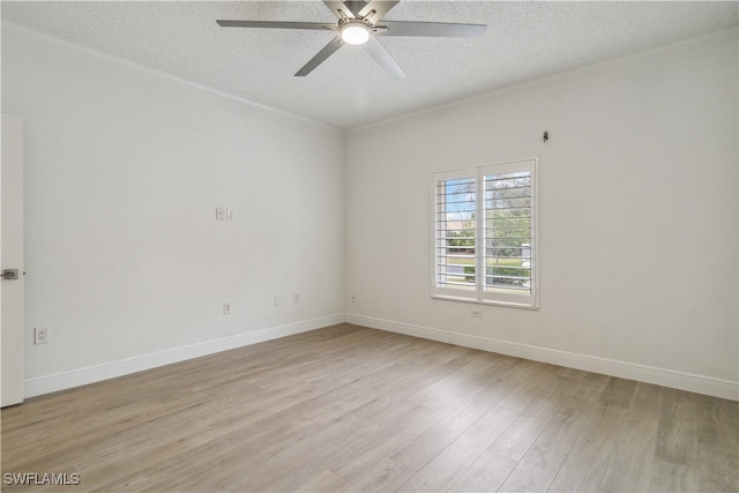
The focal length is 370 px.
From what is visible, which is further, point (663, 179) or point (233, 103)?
point (233, 103)

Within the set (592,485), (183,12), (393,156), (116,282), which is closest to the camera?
(592,485)

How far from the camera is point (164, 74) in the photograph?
11.7ft

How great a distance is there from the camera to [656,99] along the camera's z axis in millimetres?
3098

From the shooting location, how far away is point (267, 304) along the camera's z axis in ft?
14.8

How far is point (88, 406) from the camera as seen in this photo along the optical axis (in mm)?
2678

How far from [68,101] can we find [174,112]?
2.76 feet

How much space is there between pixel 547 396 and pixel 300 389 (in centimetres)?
194

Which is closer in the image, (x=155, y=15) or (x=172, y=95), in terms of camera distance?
(x=155, y=15)

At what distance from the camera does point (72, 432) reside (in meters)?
2.32

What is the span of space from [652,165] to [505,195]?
4.09 feet

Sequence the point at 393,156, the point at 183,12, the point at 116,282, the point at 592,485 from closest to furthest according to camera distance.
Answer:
1. the point at 592,485
2. the point at 183,12
3. the point at 116,282
4. the point at 393,156

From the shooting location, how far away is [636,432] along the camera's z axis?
2.33 metres

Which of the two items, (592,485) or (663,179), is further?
(663,179)

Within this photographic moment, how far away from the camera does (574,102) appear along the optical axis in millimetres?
3494

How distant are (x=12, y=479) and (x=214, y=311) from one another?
219 centimetres

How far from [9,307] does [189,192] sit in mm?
1676

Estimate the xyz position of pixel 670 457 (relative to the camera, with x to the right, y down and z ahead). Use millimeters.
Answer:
(1673, 1175, 2062)

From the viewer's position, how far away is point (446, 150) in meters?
4.39

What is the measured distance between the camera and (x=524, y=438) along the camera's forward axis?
2260mm

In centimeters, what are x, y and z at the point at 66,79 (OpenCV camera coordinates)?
(-248, -137, 304)

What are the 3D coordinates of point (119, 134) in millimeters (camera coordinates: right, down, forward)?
(-2234, -1001, 3314)

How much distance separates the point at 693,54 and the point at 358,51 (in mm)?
2684
